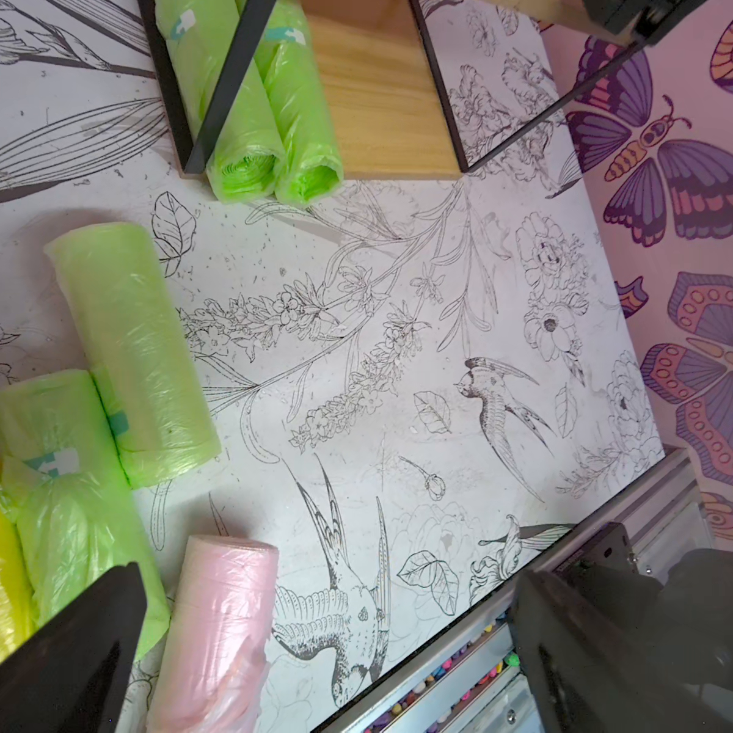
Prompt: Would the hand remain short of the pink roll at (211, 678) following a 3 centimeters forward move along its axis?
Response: yes

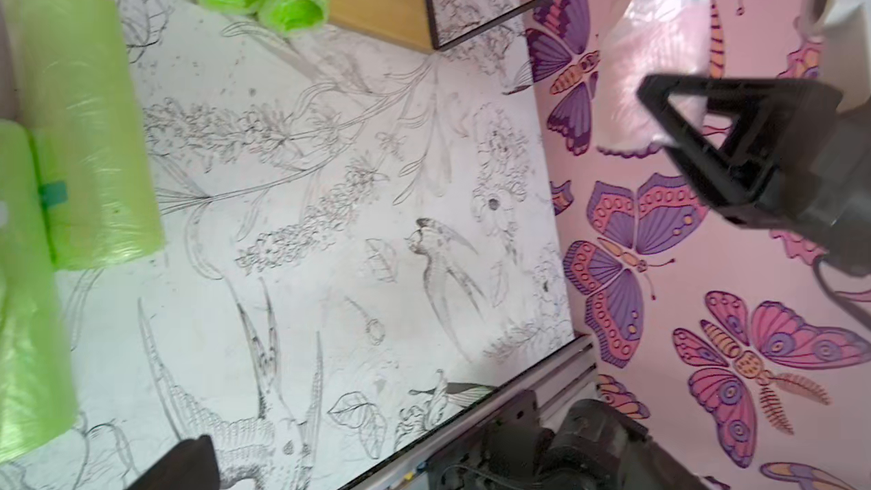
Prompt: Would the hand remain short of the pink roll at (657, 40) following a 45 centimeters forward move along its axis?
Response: no

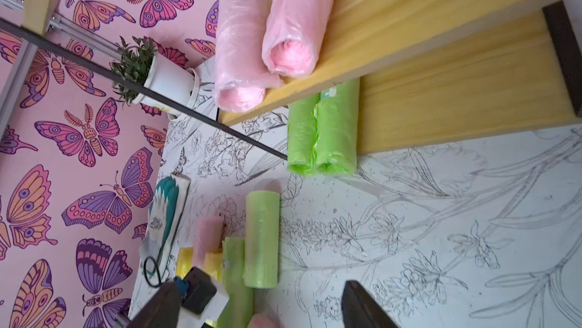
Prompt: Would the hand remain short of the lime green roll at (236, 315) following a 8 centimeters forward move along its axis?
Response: yes

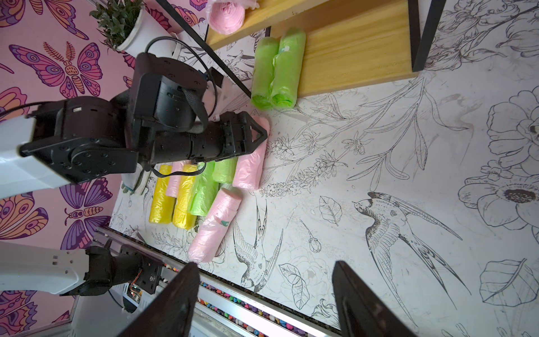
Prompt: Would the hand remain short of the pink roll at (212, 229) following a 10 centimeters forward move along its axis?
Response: yes

